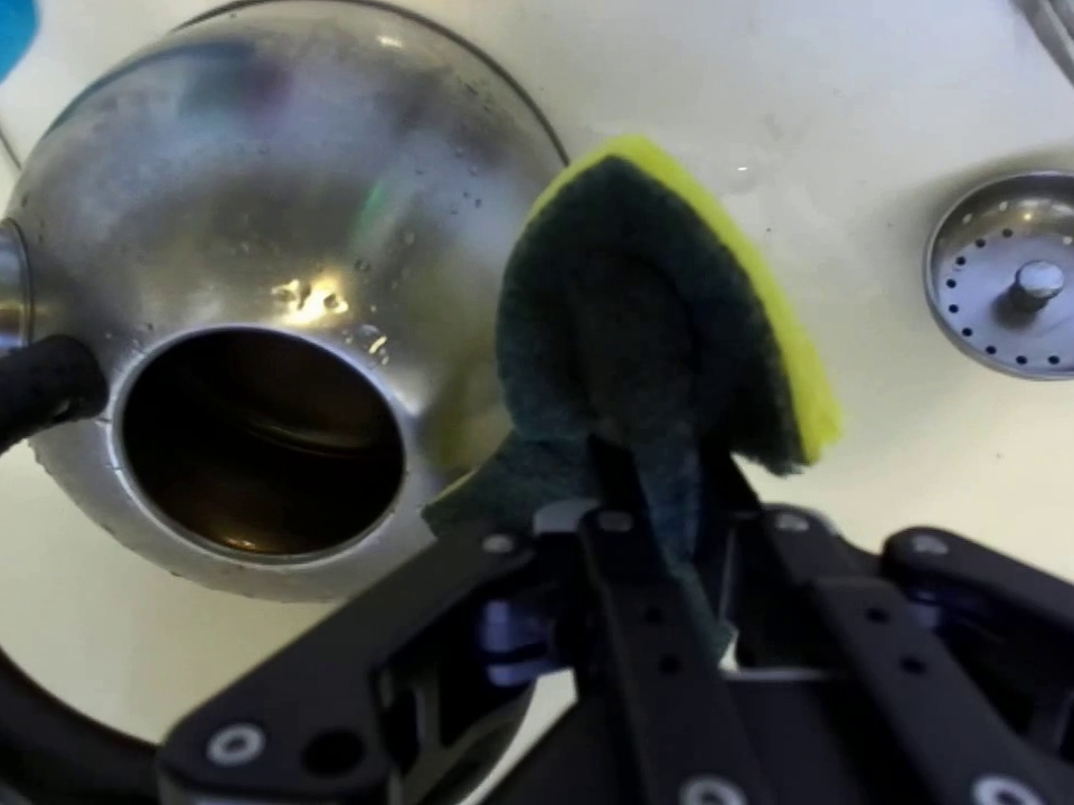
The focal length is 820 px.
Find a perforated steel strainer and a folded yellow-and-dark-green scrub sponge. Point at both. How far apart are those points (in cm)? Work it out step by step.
Perforated steel strainer: pixel (1034, 278), depth: about 29.2 cm
Folded yellow-and-dark-green scrub sponge: pixel (609, 325), depth: about 14.5 cm
Offset across the image: about 17.3 cm
Depth offset = 29.2 - 14.5 = 14.7 cm
Straight-line distance = sqrt(offset across the image^2 + depth offset^2) = sqrt(17.3^2 + 14.7^2) = 22.7 cm
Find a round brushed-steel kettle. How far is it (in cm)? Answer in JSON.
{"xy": [273, 256], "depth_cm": 19.5}
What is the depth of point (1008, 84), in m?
0.28
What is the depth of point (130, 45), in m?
0.27
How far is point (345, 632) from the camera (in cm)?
10.0
